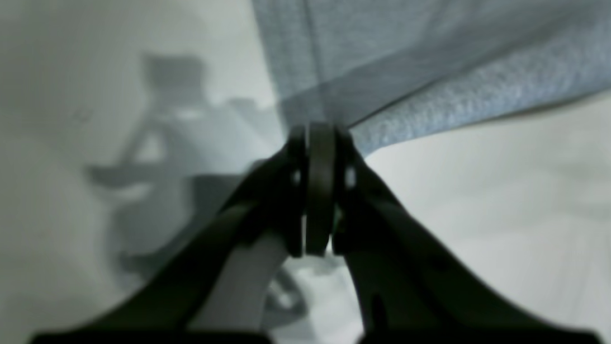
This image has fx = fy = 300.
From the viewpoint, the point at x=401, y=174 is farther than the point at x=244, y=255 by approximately 19 cm.
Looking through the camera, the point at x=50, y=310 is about 24 cm away.
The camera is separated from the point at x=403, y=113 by 24 cm.
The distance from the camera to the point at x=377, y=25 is 25 cm.
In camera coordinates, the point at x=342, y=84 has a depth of 25 cm.
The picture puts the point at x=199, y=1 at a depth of 23 cm.
